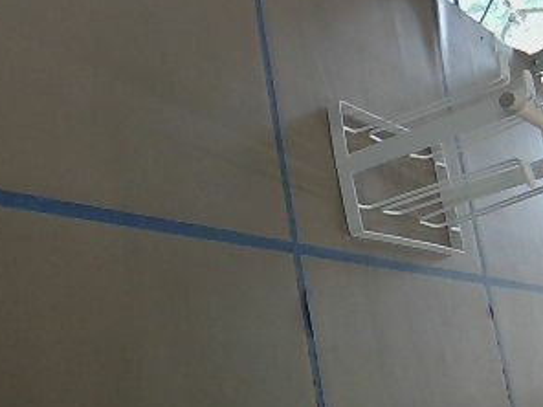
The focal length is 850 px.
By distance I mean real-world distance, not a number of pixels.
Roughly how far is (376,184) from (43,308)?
1.530ft

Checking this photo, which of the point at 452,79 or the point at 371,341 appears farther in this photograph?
the point at 452,79

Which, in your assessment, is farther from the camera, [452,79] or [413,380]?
[452,79]

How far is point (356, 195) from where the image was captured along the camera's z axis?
82.5 centimetres

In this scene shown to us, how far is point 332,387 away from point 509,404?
371 mm

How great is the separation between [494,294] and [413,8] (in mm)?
368

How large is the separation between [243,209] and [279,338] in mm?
104

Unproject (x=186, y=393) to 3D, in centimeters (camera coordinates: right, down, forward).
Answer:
(-5.6, 12.6, 55.7)

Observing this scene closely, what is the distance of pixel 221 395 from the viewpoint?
23.08 inches

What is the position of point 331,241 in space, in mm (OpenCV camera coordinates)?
(53, 34, 768)

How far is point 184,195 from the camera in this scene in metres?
0.615

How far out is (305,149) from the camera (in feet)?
2.550

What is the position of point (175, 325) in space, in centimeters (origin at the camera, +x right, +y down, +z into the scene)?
(-6.5, 8.2, 56.8)

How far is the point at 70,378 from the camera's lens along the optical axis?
481 millimetres

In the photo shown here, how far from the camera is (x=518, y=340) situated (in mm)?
1072

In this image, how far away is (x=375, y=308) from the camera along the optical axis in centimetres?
79.9

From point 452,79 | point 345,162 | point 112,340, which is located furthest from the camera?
point 452,79

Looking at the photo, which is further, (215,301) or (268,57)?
(268,57)

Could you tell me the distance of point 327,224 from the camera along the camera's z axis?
77.0 centimetres

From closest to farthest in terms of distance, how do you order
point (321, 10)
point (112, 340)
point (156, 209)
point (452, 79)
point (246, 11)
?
point (112, 340) → point (156, 209) → point (246, 11) → point (321, 10) → point (452, 79)

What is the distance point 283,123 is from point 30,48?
0.279 m

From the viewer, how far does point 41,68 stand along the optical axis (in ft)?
1.749

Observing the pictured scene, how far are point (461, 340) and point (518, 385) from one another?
0.146 meters
